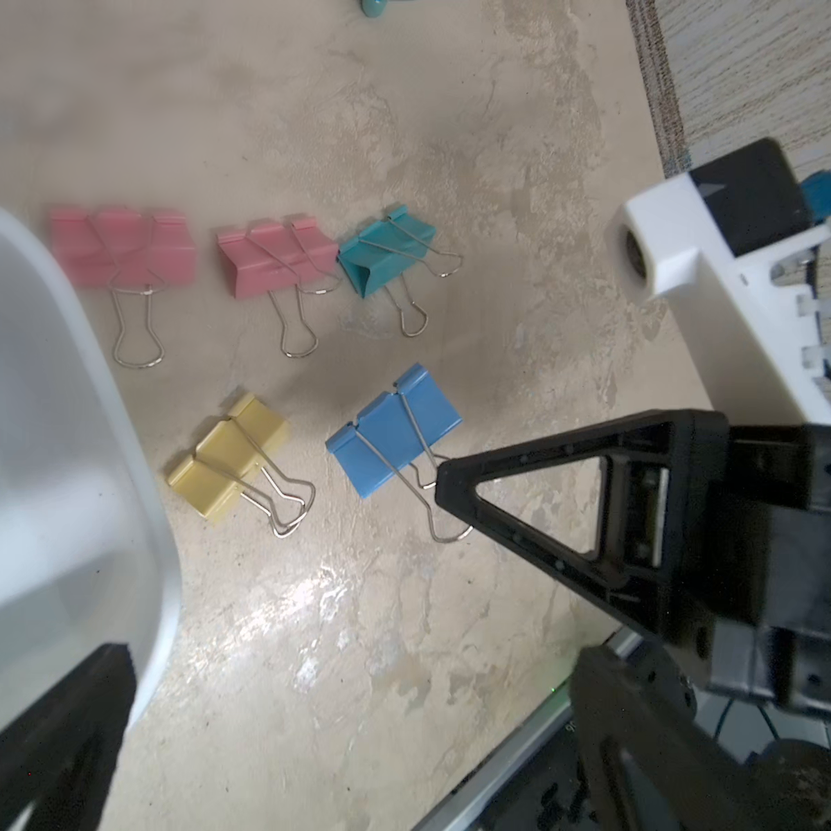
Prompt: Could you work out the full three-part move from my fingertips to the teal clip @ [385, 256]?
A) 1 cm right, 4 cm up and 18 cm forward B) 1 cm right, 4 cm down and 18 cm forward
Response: A

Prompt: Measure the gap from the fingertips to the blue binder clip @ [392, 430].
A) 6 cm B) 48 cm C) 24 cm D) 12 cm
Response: D

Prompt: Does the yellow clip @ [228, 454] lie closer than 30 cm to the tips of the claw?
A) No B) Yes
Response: B

